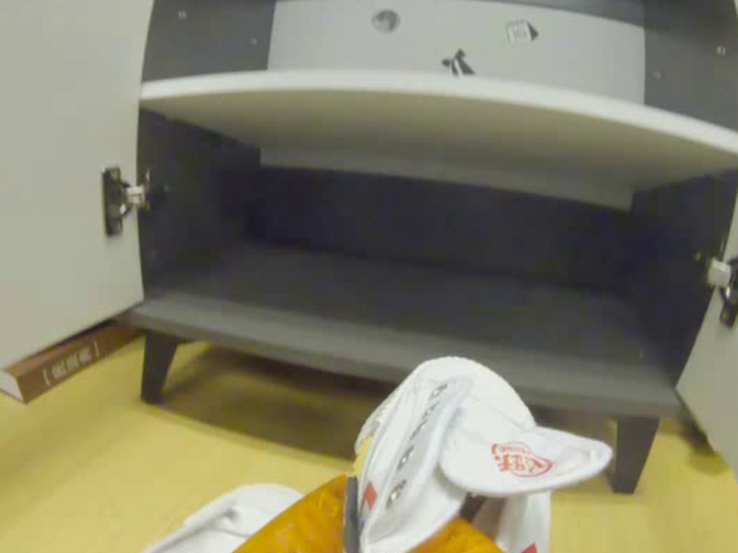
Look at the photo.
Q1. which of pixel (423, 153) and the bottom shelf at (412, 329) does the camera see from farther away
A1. pixel (423, 153)

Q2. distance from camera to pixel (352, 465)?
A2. roughly 33.3 centimeters

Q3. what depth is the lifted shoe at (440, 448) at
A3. roughly 12.5 centimeters

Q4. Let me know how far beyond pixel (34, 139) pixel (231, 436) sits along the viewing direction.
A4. roughly 13.9 centimeters

